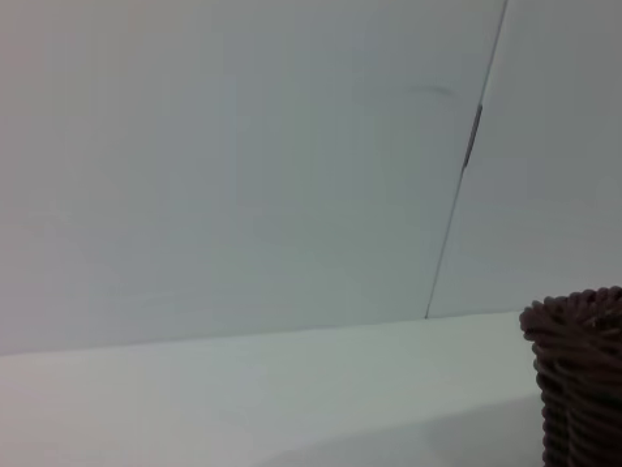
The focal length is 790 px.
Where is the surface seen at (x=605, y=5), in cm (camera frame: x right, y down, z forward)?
(21.8, -16.8, 60.8)

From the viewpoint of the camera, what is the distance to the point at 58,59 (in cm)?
46.1

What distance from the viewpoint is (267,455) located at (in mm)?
462

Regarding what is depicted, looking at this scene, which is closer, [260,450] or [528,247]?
[260,450]

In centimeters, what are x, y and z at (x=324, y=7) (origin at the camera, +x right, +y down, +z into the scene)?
(0.8, -14.4, 51.6)

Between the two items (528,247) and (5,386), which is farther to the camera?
(528,247)

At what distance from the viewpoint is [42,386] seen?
0.496 meters

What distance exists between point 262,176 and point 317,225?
0.060m

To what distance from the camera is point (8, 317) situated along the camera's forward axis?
50.9 cm

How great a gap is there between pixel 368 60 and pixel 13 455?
1.088 ft

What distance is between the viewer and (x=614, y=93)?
646mm

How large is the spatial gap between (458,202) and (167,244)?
0.231 m

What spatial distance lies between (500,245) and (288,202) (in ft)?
0.654

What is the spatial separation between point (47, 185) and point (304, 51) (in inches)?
7.24

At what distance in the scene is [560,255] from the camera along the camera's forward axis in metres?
0.692

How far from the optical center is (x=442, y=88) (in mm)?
575

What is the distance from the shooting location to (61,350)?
535 mm

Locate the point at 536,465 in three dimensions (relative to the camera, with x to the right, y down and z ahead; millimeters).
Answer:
(140, 145, 498)

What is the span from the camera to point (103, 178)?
49.9 centimetres

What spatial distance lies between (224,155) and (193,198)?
0.036 meters
